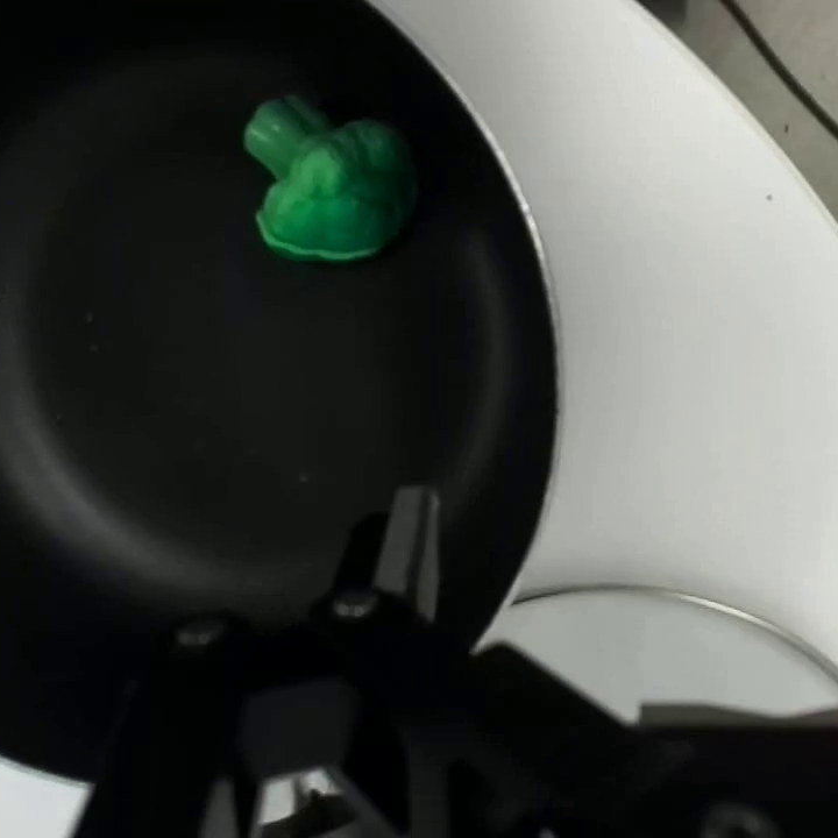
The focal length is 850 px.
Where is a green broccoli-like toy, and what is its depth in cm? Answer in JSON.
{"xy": [336, 199], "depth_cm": 27.3}
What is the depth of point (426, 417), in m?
0.32
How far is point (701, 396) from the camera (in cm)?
32.0
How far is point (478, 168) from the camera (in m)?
0.28
